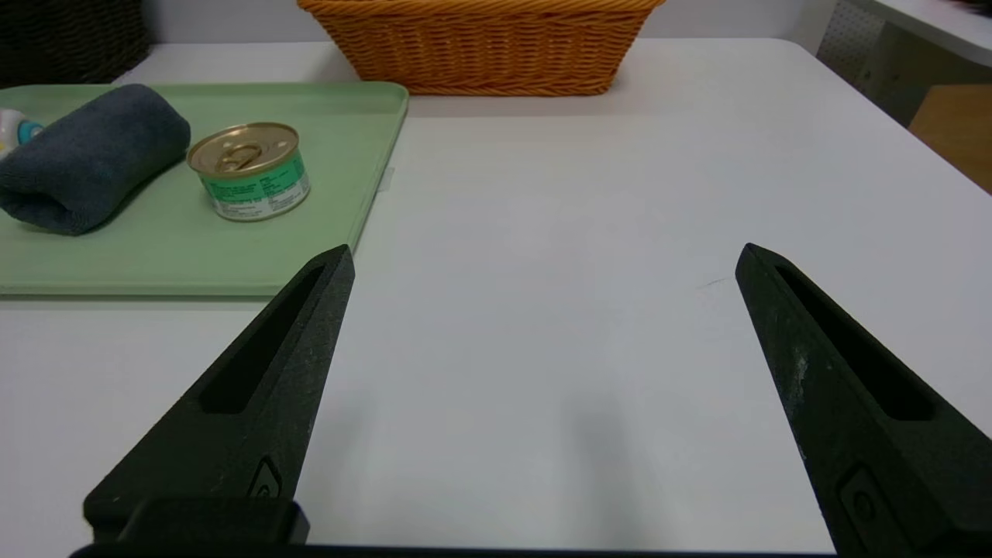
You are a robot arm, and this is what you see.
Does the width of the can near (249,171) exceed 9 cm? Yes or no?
No.
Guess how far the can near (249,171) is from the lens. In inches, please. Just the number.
11.3
